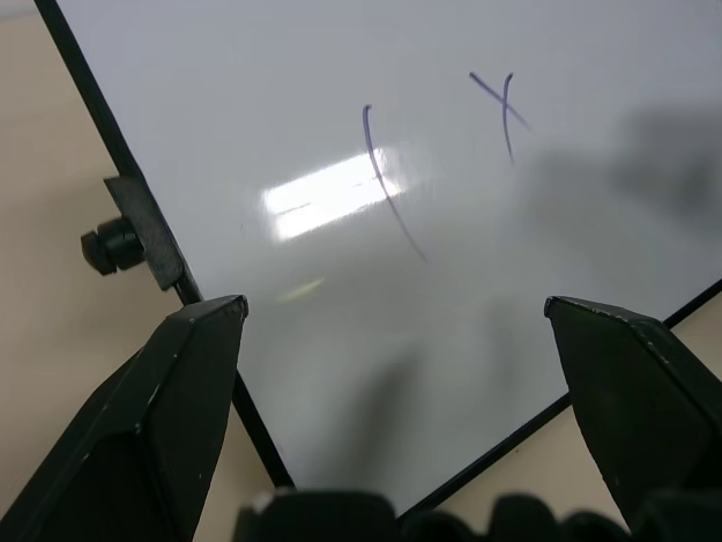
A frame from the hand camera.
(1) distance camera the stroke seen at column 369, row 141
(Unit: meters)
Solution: 0.155
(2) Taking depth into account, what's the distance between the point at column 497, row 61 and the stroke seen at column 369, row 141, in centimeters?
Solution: 6.5
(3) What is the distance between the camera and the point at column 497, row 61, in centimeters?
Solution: 17.5
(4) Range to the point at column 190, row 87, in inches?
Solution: 5.4
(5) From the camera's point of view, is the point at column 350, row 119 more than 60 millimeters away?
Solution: yes
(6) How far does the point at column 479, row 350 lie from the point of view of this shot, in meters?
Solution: 0.155
